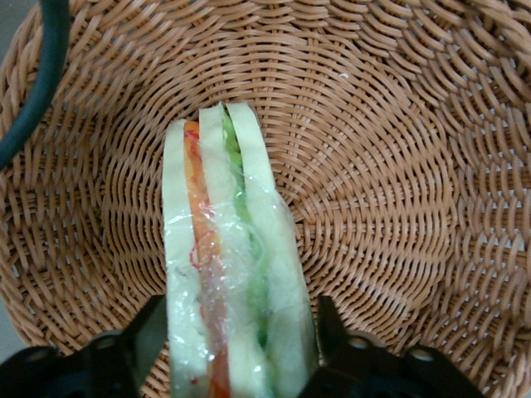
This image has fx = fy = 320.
If the image were cropped to keep only x < width / 2, would the part of the basket at (374, 166) be cut out?
yes
Which way should the basket at (374, 166) slide to get closer to the centre of the photo, left or right?
left
